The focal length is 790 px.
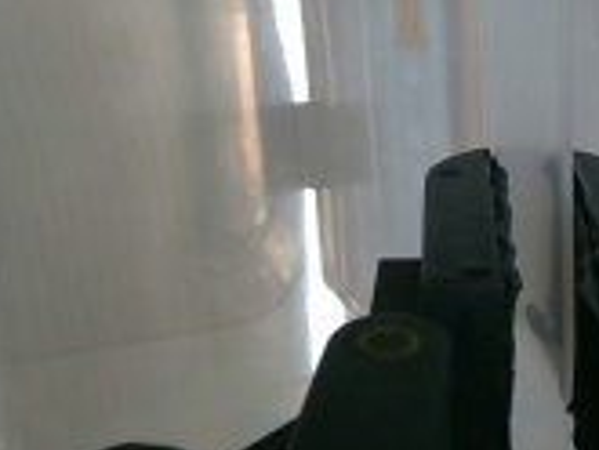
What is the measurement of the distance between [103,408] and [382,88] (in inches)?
5.58

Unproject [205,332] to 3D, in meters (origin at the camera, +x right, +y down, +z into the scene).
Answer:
(-0.030, 0.036, 0.284)

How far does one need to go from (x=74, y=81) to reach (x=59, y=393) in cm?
10.1

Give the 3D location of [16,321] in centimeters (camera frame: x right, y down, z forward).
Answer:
(-8.6, 2.9, 27.3)

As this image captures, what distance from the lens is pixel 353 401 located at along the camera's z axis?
64mm

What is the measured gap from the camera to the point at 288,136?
0.274m

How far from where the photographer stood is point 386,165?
0.914ft

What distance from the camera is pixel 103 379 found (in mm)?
282

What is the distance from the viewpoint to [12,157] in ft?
0.860

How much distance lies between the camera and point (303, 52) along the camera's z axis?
0.882 feet

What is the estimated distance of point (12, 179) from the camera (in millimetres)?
263

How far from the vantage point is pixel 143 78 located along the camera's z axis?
0.263m

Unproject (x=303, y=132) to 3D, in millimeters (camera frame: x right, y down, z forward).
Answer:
(2, -32, 274)

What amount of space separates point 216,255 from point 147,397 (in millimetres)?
53

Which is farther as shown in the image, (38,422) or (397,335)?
(38,422)

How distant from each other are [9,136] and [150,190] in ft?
0.144

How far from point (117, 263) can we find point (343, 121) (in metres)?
0.087

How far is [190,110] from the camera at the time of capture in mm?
267

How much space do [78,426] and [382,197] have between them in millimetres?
125
